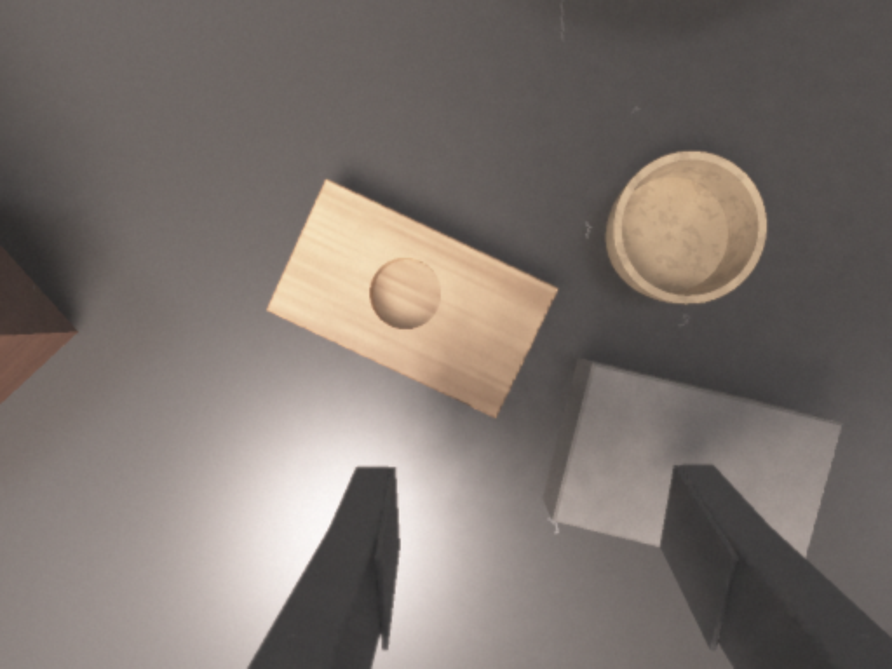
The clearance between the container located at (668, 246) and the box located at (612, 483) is 21 millimetres.
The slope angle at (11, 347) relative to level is 90 degrees.
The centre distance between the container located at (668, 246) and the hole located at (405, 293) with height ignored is 79 millimetres.
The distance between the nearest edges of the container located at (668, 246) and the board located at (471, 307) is 17 millimetres.
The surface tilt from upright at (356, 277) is 90 degrees.
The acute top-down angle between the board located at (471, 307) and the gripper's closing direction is 26 degrees.
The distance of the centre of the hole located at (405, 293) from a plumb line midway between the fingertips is 59 millimetres.
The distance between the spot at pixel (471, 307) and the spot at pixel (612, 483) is 62 millimetres.
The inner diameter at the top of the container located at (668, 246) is 36 millimetres.
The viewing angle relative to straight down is 3 degrees.
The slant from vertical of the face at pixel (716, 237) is 90 degrees.
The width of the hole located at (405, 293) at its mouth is 20 millimetres.
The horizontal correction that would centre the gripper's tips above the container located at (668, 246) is 81 millimetres.
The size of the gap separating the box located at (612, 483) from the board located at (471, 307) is 16 millimetres.
